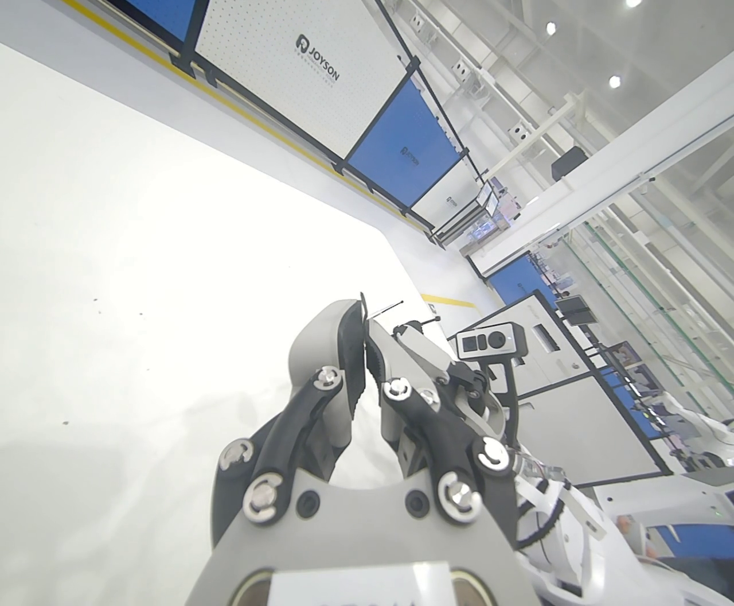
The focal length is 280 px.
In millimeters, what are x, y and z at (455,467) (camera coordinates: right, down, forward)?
(23, 37, 65)

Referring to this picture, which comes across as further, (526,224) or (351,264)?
(526,224)

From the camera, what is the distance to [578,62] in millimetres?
3296

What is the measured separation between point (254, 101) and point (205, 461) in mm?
2282

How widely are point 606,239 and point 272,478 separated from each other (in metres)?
5.424

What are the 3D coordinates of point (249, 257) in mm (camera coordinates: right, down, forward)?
(-148, -81, 335)

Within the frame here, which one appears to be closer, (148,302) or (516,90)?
(148,302)

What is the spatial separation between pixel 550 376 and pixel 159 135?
1.222 metres

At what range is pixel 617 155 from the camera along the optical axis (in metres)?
2.684

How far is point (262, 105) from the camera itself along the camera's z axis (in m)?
1.766

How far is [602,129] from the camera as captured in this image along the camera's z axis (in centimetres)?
353.7

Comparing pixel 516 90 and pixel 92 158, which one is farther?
pixel 516 90

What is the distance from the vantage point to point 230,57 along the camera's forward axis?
4.915 ft

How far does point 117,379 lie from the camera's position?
0.603 feet

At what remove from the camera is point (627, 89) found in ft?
9.680

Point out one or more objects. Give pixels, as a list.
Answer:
- thin black zip tie strap [362,298]

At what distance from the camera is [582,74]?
3.365 m

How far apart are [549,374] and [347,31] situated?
2218 mm
